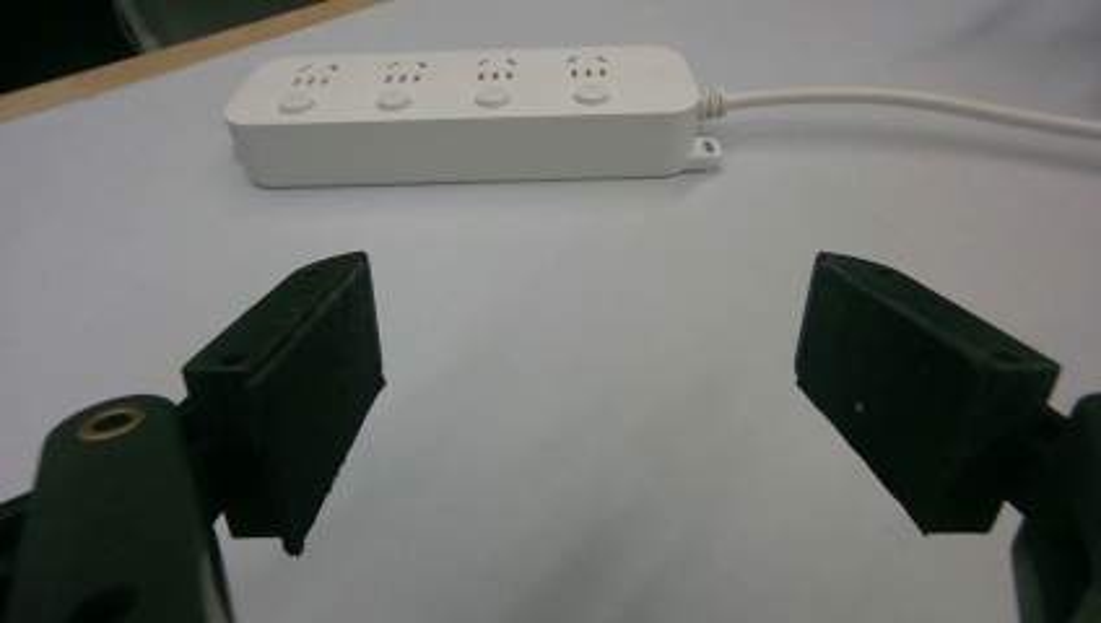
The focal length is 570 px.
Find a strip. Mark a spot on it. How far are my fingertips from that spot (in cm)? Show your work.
Where the fingertips would meet: at (575, 287), depth ≈ 10.8 cm
Strip: at (468, 115), depth ≈ 23.4 cm
Forward = object depth − fingertip depth = 23.4 − 10.8 = 12.6 cm
Right of the fingertips ≈ -3.9 cm
Down from the fingertips ≈ -7.7 cm
Straight-line distance = √(forward² + right² + down²) = √(12.6² + (-3.9)² + (-7.7)²) = 15.3 cm
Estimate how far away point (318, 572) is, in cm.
14.0
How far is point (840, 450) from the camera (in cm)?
15.9
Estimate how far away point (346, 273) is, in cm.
9.4
